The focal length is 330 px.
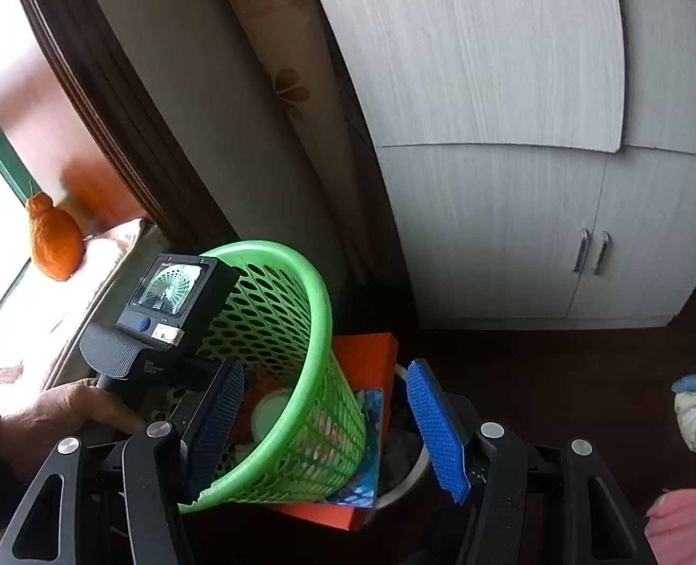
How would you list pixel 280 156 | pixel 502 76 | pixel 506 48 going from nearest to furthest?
pixel 506 48
pixel 502 76
pixel 280 156

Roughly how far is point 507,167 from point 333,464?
0.428 metres

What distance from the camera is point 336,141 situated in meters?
0.568

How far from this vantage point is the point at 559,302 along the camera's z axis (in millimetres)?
587

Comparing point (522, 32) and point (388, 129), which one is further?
point (388, 129)

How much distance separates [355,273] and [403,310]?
16.5 centimetres

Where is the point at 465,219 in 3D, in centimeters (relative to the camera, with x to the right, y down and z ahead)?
(19.2, -10.1, 50.7)

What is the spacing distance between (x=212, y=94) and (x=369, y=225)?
0.443 meters

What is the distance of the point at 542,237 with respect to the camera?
1.565ft

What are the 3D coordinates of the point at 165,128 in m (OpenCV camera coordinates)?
(-0.225, -0.194, 0.331)

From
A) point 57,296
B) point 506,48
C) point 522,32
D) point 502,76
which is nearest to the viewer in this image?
point 522,32

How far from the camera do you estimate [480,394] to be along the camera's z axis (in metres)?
0.647

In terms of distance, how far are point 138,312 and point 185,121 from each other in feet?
0.959

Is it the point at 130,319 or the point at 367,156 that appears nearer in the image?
the point at 130,319

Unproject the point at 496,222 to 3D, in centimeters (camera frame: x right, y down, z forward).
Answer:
(24.1, -9.7, 48.9)

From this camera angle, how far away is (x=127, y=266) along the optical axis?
320 millimetres

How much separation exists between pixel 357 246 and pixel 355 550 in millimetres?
694

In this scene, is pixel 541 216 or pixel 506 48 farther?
pixel 541 216

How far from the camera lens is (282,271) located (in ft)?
1.006

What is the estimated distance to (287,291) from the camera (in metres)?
0.329

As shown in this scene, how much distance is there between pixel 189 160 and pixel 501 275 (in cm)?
55.9

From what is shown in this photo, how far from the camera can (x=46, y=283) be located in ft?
1.419

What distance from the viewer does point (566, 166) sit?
0.363 m
